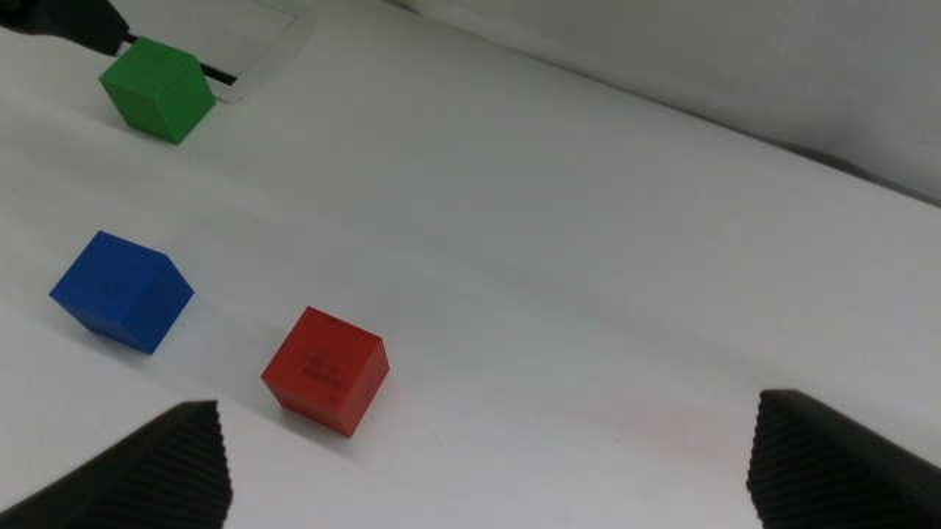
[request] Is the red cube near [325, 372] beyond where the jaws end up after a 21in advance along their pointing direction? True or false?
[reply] false
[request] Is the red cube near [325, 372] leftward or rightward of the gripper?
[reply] left
